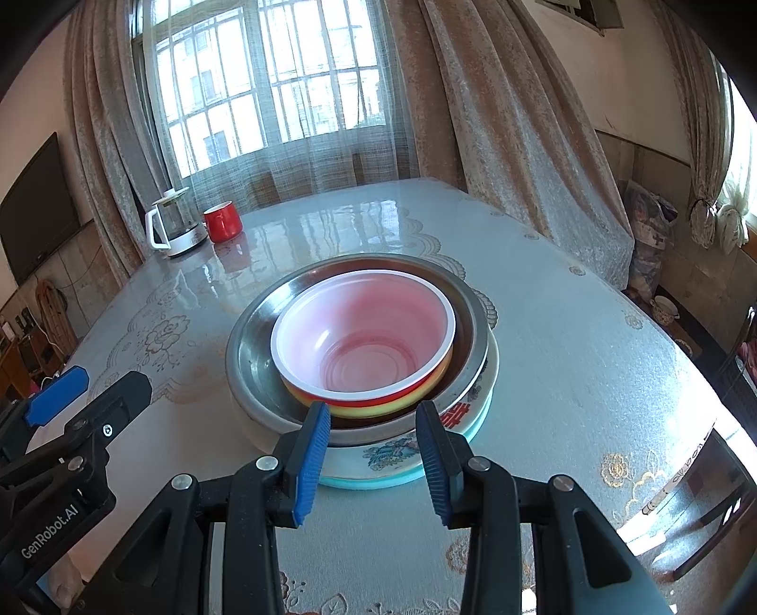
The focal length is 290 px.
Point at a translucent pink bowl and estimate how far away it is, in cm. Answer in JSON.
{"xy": [361, 336], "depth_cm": 23.5}
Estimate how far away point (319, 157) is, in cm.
95.8
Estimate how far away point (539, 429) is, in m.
0.18
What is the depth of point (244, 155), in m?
0.94
